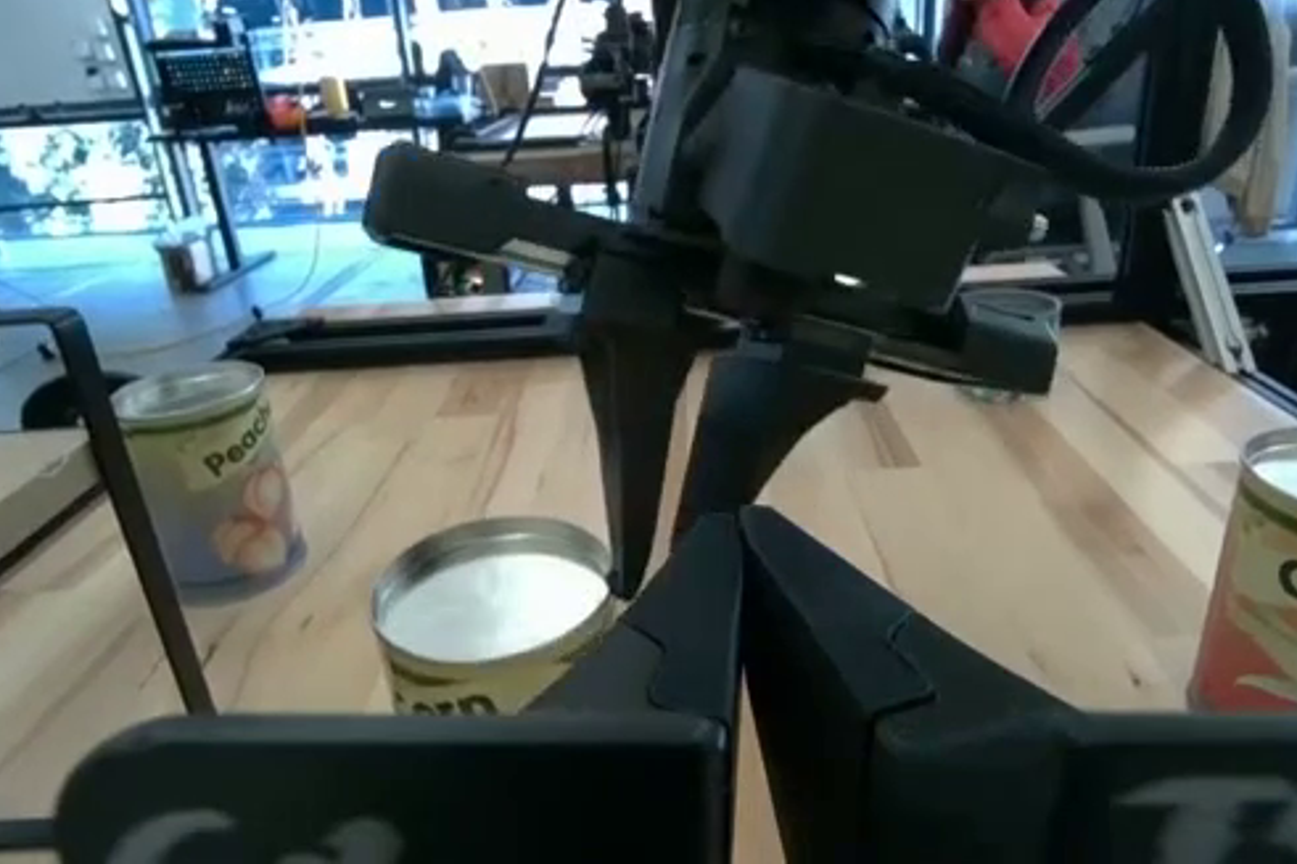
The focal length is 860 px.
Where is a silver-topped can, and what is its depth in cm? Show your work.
Pixel: (196, 416)
Edges: (182, 370), (256, 591)
Span in the image = sqrt((256 - 182)^2 + (591 - 370)^2) = 233 px
Actual span: about 11.1 cm
Depth = focal length * actual span / span in the image = 860 * 11.1 / 233 = 41.0 cm
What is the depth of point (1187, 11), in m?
0.59
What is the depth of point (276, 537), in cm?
41.5
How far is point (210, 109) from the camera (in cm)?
352.0
